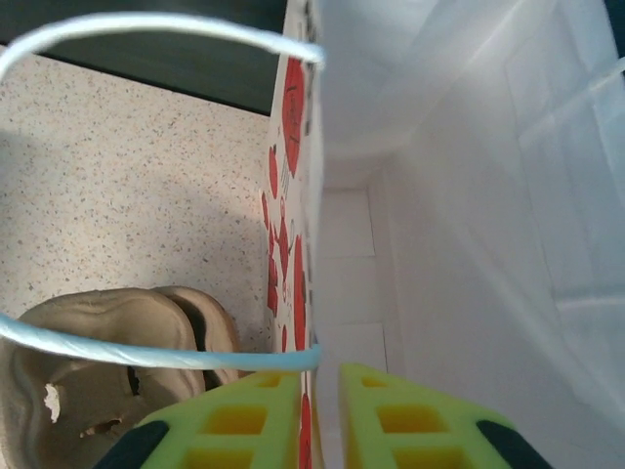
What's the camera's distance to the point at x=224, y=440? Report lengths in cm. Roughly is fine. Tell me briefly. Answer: Depth: 6 cm.
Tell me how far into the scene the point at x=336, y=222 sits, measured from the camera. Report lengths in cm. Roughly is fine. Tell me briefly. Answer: 36 cm.
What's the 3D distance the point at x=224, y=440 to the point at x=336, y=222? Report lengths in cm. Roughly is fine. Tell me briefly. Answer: Around 31 cm, point to point.
